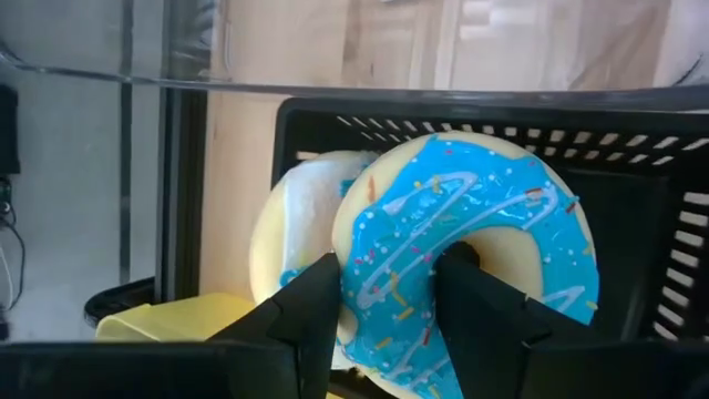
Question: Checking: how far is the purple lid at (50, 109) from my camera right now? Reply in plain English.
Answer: I don't see the purple lid anywhere in the frame.

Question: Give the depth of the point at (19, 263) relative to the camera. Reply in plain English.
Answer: From the lens, the point at (19, 263) is about 199.2 centimetres away.

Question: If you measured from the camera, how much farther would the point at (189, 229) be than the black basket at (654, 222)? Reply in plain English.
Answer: The point at (189, 229) sits deeper in the scene than the black basket at (654, 222), by 10.0 centimetres.

